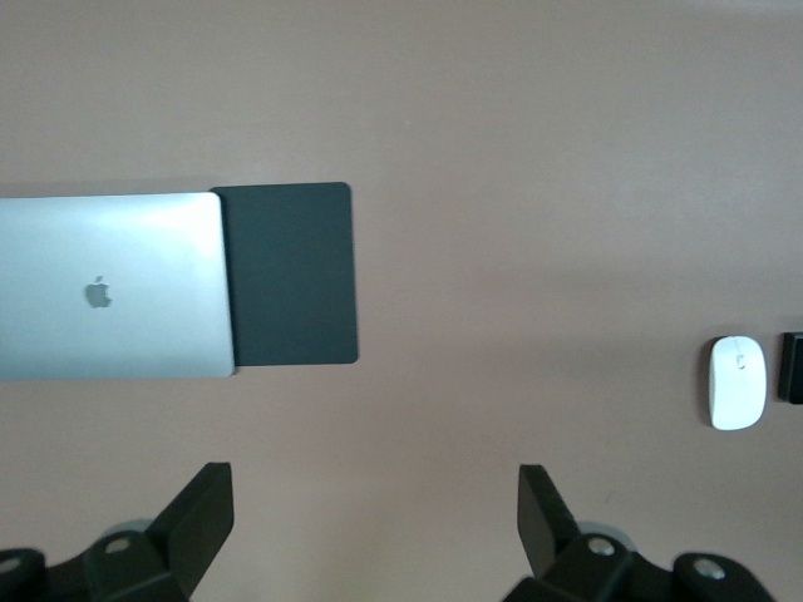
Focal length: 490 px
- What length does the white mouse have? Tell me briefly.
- Somewhere around 4in.
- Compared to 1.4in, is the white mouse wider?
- Yes.
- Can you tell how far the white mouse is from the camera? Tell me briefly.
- The white mouse sits about 21in away.
